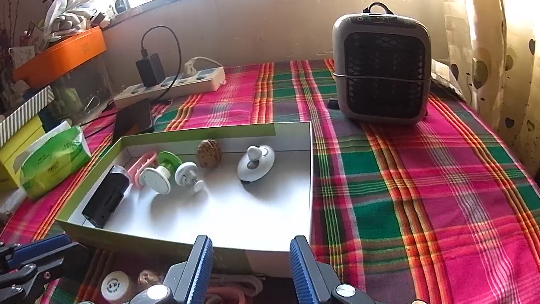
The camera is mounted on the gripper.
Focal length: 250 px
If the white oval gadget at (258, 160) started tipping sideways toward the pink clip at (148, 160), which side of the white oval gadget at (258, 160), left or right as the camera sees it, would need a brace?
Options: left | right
left
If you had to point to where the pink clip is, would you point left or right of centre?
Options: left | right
left
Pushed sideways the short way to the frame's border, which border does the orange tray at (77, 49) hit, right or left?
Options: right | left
left
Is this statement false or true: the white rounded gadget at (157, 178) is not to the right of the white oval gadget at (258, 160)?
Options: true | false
true
